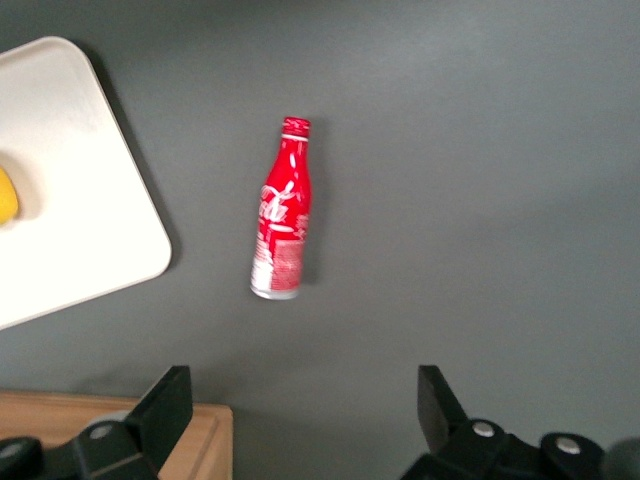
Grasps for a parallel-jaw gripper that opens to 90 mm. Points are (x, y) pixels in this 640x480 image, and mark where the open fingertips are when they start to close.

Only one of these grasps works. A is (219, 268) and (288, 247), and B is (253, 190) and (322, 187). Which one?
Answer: B

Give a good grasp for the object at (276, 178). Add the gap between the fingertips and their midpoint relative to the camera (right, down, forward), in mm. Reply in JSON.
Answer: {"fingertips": [[252, 203], [319, 213]], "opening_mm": 72, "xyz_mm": [-41, -34, 410]}

